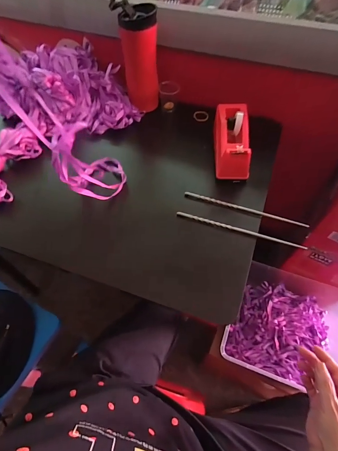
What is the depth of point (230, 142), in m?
0.51
